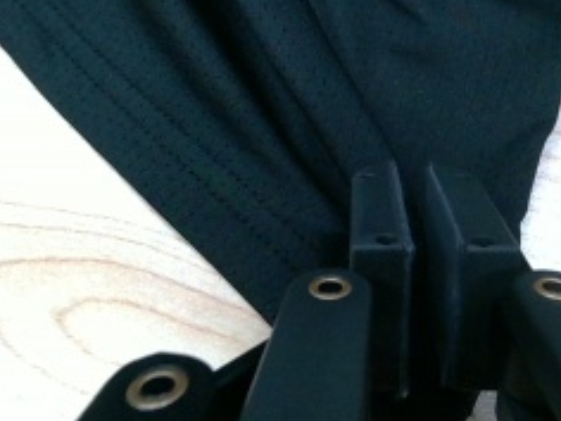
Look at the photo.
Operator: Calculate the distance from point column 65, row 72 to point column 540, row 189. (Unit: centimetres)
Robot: 11.0 centimetres
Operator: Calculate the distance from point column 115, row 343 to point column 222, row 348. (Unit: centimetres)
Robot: 2.2 centimetres
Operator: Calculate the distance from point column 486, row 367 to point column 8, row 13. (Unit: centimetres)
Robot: 13.4 centimetres
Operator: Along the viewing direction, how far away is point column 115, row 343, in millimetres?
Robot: 111 millimetres
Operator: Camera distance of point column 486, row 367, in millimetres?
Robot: 75 millimetres
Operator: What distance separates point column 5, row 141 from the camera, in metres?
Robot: 0.134 metres
